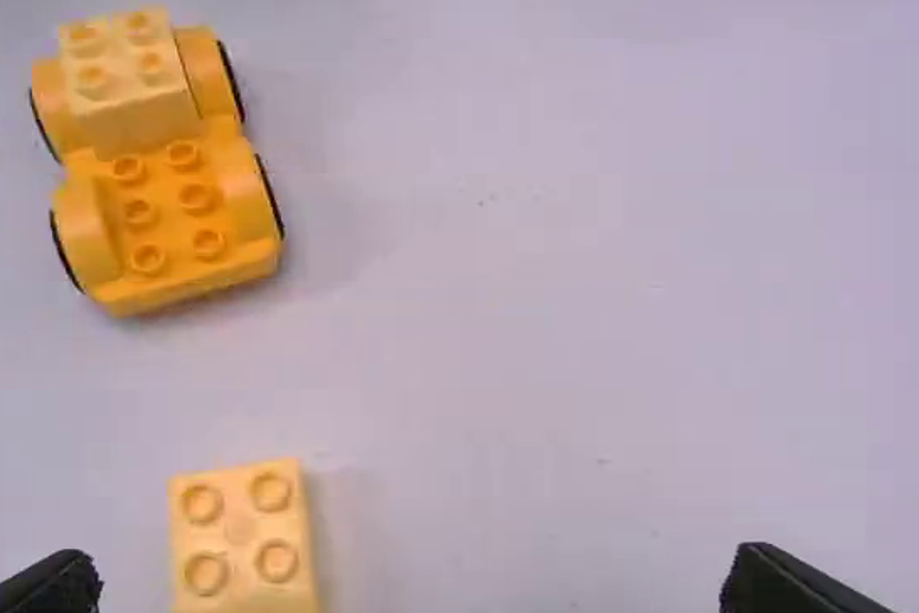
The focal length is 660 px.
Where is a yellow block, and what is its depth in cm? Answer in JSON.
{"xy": [170, 224], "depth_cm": 18.7}
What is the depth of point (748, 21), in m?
0.260
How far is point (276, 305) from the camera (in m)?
0.202
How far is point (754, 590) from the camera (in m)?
0.087
